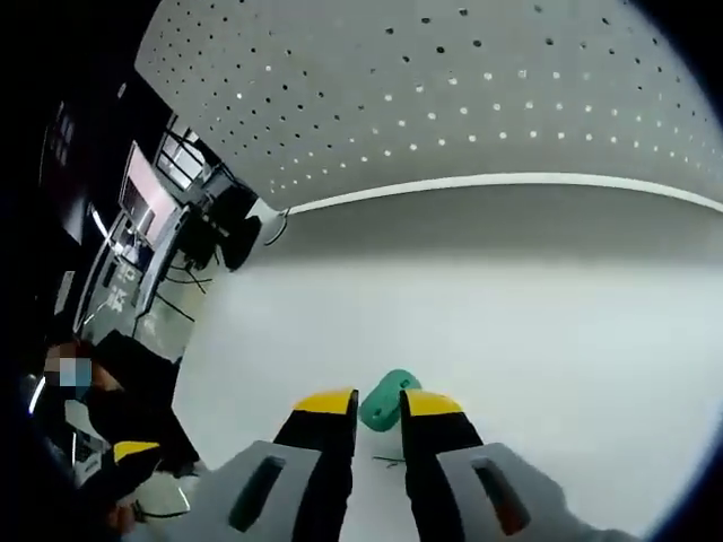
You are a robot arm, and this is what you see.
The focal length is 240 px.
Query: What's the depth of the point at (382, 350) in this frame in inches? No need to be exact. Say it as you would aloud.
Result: Six inches
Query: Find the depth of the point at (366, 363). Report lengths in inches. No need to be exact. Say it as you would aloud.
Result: Six inches
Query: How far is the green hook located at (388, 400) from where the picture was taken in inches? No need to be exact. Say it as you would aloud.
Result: Five inches
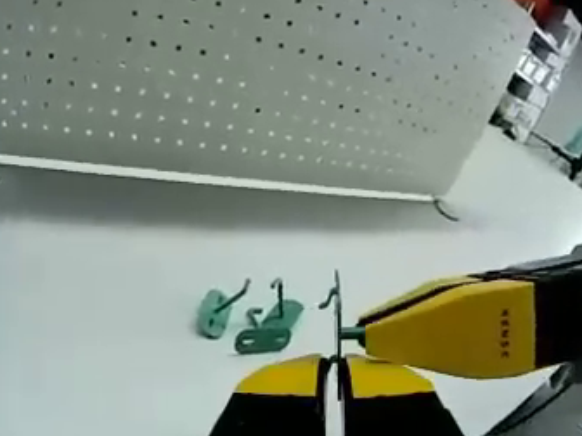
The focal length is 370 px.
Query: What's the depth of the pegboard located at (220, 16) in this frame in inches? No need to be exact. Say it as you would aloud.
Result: Twelve inches
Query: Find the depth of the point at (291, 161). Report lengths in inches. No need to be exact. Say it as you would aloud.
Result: Eighteen inches
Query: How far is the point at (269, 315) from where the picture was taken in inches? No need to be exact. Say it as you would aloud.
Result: Twelve inches
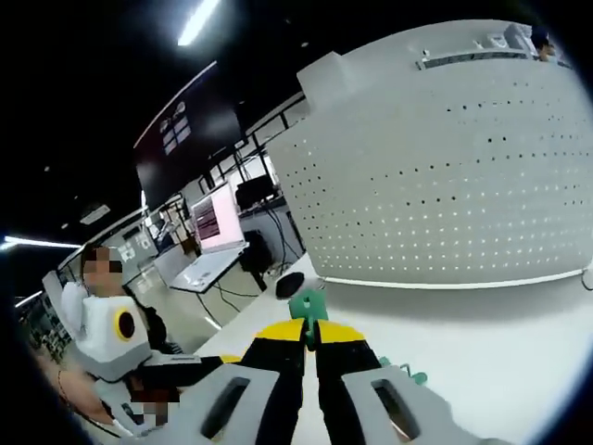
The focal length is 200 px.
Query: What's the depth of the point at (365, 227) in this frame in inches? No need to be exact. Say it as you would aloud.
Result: Fourteen inches
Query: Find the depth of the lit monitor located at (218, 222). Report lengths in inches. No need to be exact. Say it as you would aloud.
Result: Twenty-nine inches
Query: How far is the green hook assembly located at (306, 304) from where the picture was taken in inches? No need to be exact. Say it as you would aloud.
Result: Five inches
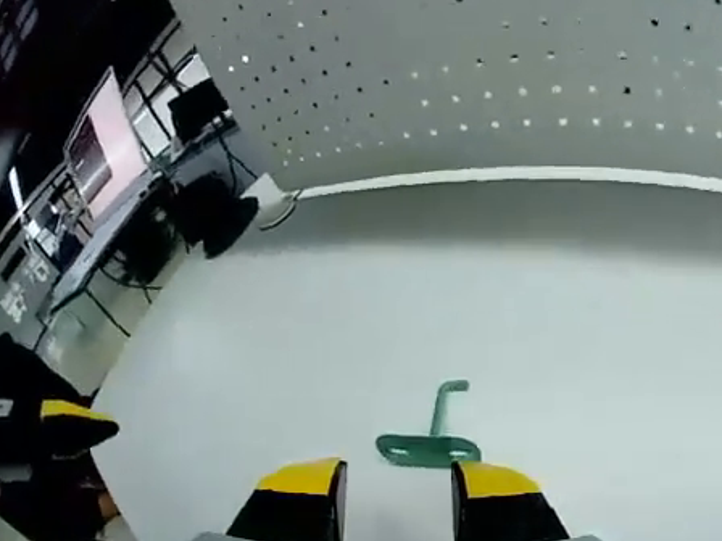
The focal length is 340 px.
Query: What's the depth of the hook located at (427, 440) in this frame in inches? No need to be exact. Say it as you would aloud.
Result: Five inches
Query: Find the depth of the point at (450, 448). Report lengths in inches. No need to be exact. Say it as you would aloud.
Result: Five inches
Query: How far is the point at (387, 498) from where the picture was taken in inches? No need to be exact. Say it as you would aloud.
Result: Five inches
